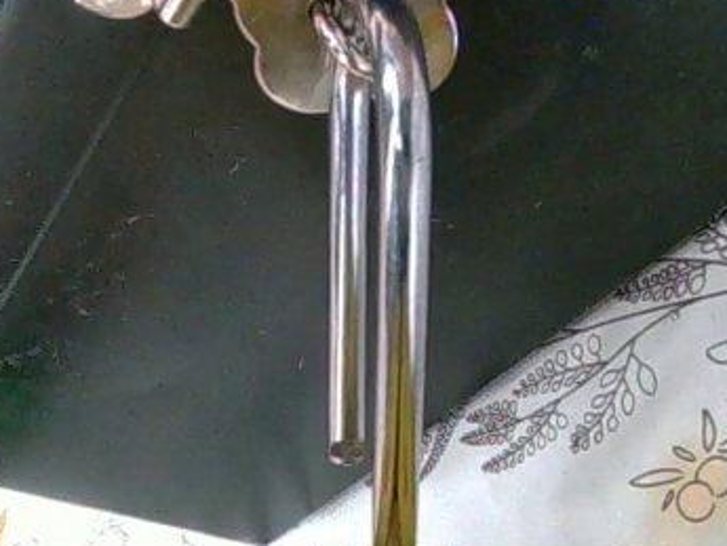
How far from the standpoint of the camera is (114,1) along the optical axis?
0.237 ft

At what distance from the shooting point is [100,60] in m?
0.08

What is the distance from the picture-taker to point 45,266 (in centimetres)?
10.4

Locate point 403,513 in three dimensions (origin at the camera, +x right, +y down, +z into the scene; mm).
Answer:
(4, 23, 79)

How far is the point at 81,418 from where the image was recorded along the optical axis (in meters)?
0.13

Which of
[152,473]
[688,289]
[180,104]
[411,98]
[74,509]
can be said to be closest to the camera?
[411,98]

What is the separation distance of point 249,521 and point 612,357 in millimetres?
86

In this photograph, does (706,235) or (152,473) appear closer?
(706,235)

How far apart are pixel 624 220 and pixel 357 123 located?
44 mm

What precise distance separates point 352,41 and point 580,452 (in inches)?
2.71

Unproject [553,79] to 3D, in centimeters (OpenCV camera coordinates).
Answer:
(2.0, -2.1, 8.8)

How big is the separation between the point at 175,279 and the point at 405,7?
0.05 metres

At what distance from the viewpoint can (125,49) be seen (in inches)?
3.22

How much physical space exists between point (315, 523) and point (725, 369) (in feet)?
0.31

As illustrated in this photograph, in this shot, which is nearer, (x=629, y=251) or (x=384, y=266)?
(x=384, y=266)

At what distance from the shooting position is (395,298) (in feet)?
0.23

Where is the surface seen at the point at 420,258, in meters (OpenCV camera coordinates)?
(0.005, -0.001, 0.070)

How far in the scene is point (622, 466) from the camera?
10.7cm

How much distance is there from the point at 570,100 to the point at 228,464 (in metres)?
0.09

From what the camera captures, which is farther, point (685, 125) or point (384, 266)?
point (685, 125)

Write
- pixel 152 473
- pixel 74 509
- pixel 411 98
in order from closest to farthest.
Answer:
pixel 411 98, pixel 152 473, pixel 74 509

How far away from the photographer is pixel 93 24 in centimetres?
8.0

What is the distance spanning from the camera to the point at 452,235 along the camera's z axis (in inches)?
4.14
